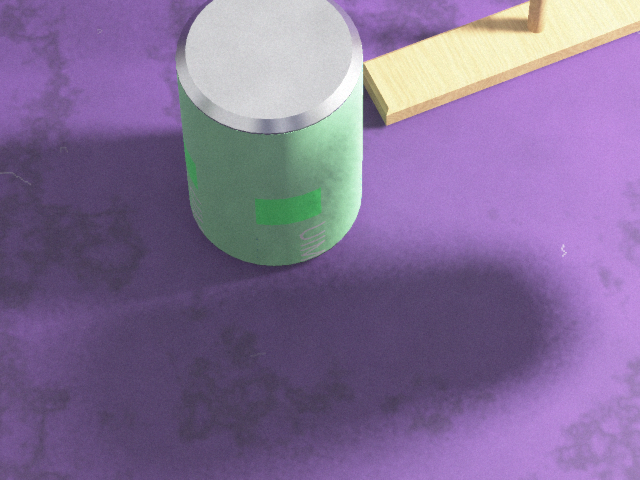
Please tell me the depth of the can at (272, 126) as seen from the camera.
97.3 cm.
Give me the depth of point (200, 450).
102.1 cm.
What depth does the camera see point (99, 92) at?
111.2 cm.
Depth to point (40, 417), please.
103.0 cm.
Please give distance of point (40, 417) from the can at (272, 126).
16.2 cm.
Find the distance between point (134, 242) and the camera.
107.2 cm.
